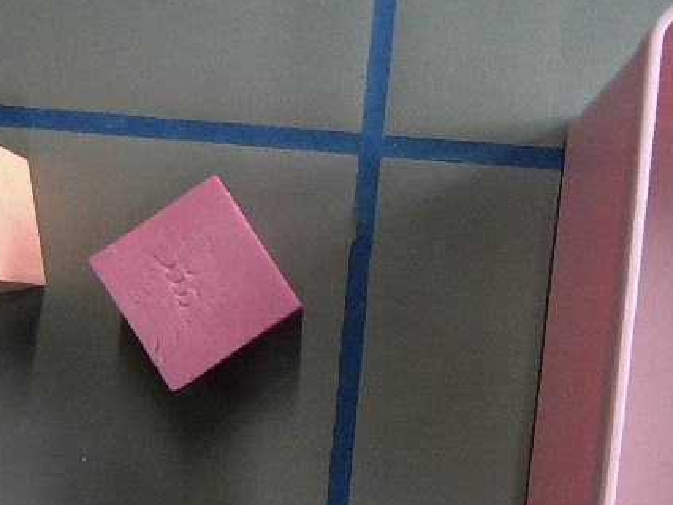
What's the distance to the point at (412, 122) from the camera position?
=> 13.5 inches.
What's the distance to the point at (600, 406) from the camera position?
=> 9.6 inches.
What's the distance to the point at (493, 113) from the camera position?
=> 13.6 inches.
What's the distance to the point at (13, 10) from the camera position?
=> 13.5 inches.
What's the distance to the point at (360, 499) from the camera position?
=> 13.0 inches.
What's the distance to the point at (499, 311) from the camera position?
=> 13.3 inches.
